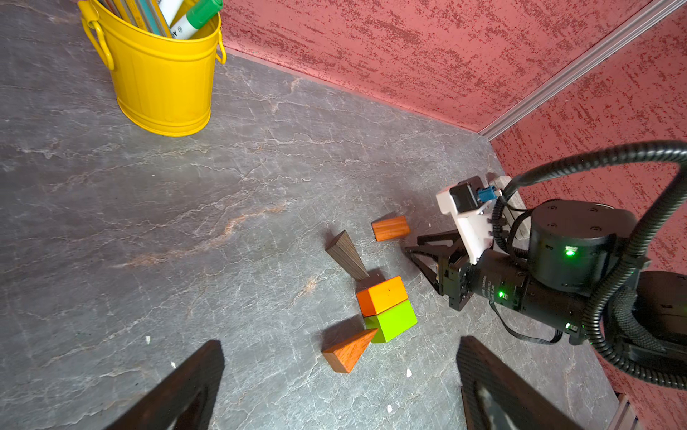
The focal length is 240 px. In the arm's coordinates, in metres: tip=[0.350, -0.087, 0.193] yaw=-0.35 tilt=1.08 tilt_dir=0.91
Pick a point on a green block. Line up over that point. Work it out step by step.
Green block: at (397, 318)
Going straight down, the gripper lands at: (248, 359)
Error right in the image ≈ 0.167 m
Error up in the image ≈ 0.042 m
Image right, in the arm's axes = (cos(yaw), sin(yaw)) = (cos(-0.35), sin(-0.35)) = (0.939, -0.343)
Image up, in the arm's axes = (-sin(yaw), cos(yaw)) = (0.343, 0.939)
Move = error right · image right + error up · image up = 0.167 · (0.939, -0.343) + 0.042 · (0.343, 0.939) = (0.171, -0.018) m
Target = tip + move = (0.350, -0.087) + (0.171, -0.018) = (0.521, -0.105) m
Distance to move = √(0.171² + (-0.018)²) = 0.172 m
Already lined up (within 0.02 m)? 0.172 ≥ 0.02, so no
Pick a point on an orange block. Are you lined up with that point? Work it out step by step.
Orange block: at (383, 296)
Going straight down, the gripper lands at: (248, 359)
Error right in the image ≈ 0.146 m
Error up in the image ≈ 0.065 m
Image right, in the arm's axes = (cos(yaw), sin(yaw)) = (cos(-0.35), sin(-0.35)) = (0.939, -0.343)
Image up, in the arm's axes = (-sin(yaw), cos(yaw)) = (0.343, 0.939)
Move = error right · image right + error up · image up = 0.146 · (0.939, -0.343) + 0.065 · (0.343, 0.939) = (0.159, 0.011) m
Target = tip + move = (0.350, -0.087) + (0.159, 0.011) = (0.509, -0.076) m
Distance to move = √(0.159² + 0.011²) = 0.159 m
Lined up (within 0.02 m)? 0.159 ≥ 0.02, so no
